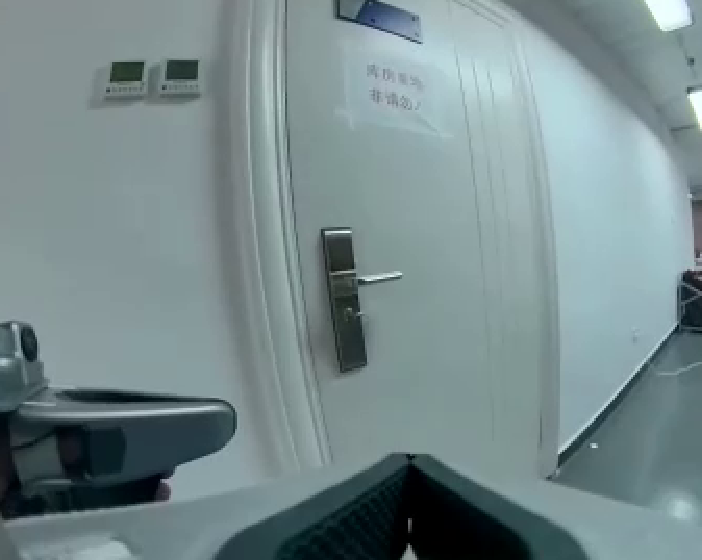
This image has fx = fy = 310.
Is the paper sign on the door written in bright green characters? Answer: No, the characters on the paper sign are reddish, not bright green.
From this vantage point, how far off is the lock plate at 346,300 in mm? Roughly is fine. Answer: 706 millimeters
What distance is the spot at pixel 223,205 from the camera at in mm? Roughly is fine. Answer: 606 millimeters
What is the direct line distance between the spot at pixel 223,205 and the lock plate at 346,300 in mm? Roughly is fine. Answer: 322 millimeters
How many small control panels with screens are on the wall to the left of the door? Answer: Two panels
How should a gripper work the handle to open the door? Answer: Press the free end of the lever down gently, then push or pull the door without forcing it if it is locked.
